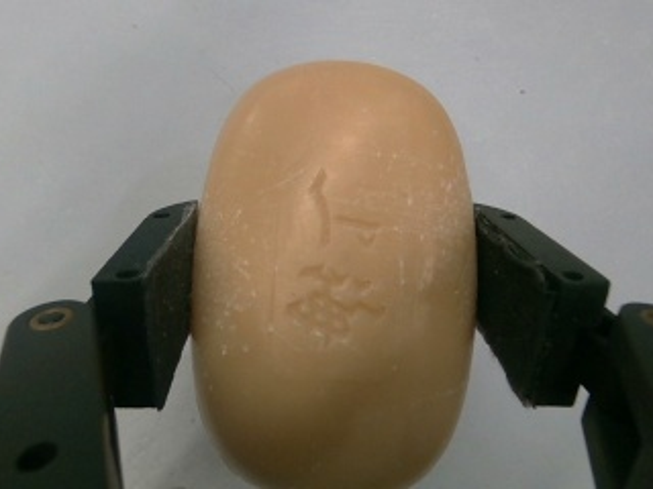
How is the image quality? The image is a little soft and grainy, but the main object is easy to make out.
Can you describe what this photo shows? A smooth, rounded orange-tan object that looks like a bar of soap sits between two black gripper fingers. It has characters pressed into its surface and some pale scratches and specks. The background is a plain light grey surface.
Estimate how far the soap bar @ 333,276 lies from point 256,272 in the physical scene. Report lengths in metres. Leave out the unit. 0.013
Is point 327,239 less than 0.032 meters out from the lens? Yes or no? No.
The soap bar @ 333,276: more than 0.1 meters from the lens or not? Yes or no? No.
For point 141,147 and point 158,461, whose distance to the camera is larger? point 141,147
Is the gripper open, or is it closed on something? The gripper is partly open, with its fingers closed against the sides of the object between them.
